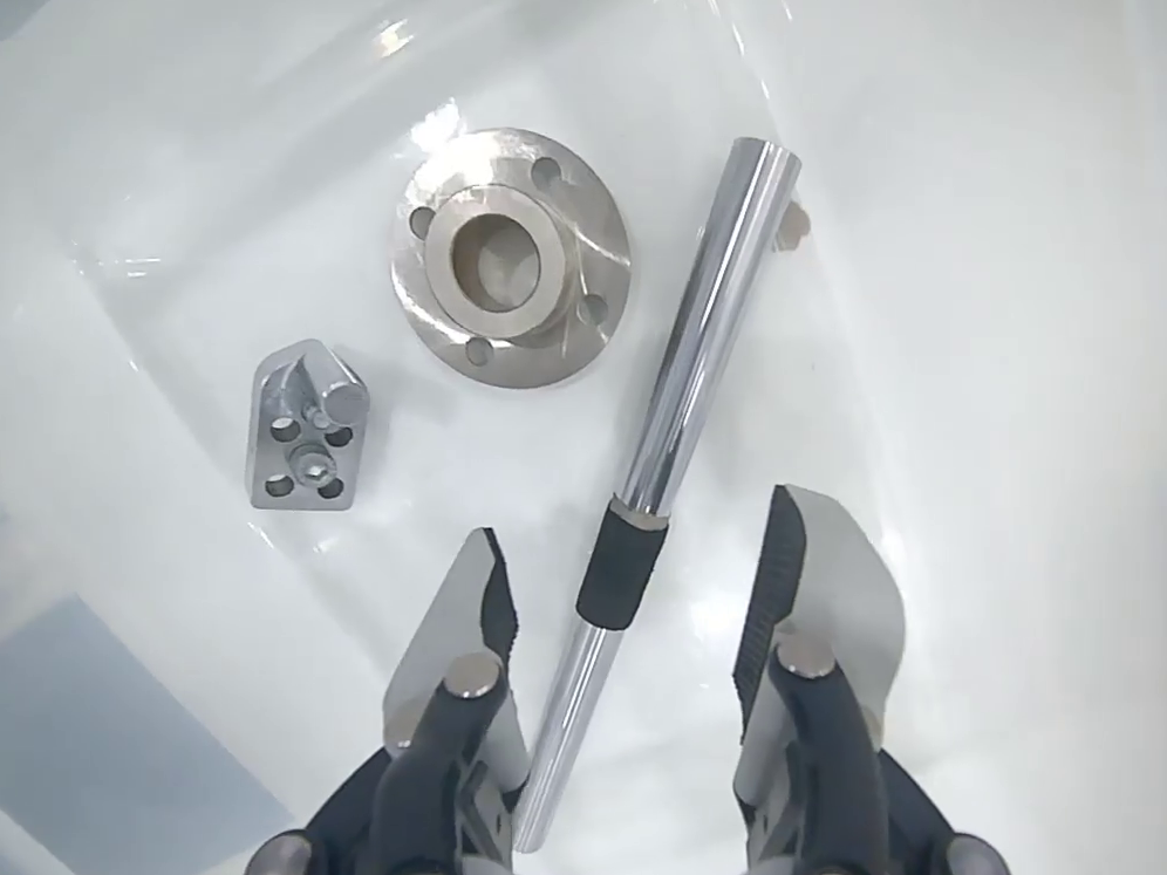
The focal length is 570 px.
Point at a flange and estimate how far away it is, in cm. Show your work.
Location: (512, 246)
Endpoints: (488, 384), (534, 132)
Span in the image = √((534 - 488)² + (384 - 132)²) = 256 px
True span ≈ 6.2 cm
Depth = focal length · true span / span in the image = 570 · 6.2 / 256 = 13.8 cm
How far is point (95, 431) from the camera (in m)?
0.154
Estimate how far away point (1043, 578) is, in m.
0.181
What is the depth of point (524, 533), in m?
0.173
